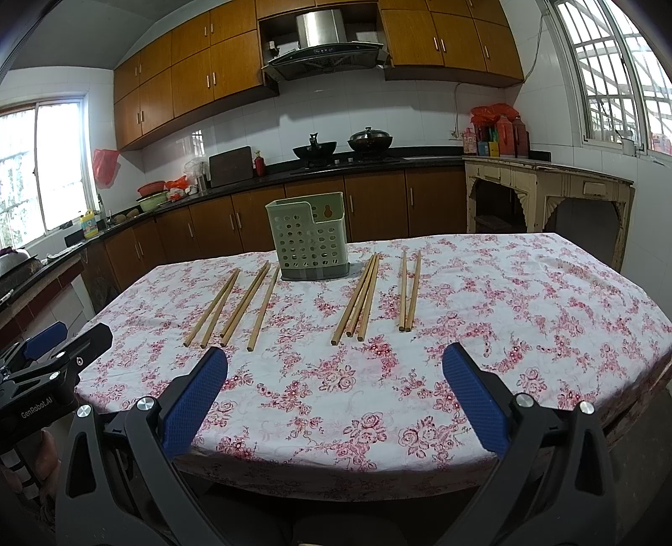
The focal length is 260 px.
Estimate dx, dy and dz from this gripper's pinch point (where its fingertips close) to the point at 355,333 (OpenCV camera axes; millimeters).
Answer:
(24, 40, 191)

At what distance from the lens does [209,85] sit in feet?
4.64

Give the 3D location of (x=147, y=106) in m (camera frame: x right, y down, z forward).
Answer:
(-1.653, -1.465, 1.461)

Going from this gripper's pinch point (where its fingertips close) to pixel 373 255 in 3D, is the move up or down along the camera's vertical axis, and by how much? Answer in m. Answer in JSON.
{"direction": "up", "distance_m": 0.072}

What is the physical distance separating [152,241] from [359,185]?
162.0 cm

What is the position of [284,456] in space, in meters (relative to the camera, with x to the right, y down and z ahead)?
(-0.044, 0.156, 0.177)

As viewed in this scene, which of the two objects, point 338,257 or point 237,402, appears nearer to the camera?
point 237,402

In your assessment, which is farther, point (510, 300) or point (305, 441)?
point (510, 300)

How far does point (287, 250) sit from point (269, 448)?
33.6cm

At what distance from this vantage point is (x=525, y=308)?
30.1 cm

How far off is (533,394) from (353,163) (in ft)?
5.42

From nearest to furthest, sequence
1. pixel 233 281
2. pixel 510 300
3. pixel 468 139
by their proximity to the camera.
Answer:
pixel 510 300 → pixel 233 281 → pixel 468 139

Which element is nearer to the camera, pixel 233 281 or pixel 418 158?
pixel 233 281

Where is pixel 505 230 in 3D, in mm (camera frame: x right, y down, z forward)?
(875, -217, 1113)

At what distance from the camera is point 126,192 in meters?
1.85

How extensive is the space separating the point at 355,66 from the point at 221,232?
1.68 meters

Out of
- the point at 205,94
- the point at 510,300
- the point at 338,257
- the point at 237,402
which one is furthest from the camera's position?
the point at 205,94

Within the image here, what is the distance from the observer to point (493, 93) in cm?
157.5

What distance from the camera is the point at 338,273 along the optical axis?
469mm

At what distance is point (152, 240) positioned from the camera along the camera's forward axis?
1658 millimetres

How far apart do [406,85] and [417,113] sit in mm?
273

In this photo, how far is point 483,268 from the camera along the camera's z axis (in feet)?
1.41

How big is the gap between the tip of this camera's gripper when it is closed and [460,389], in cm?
6.5

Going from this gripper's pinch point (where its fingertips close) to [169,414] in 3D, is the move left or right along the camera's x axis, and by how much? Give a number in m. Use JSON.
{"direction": "left", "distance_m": 0.055}

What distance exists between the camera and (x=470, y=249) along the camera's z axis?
514 mm

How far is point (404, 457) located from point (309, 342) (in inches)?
7.29

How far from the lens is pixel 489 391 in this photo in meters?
0.07
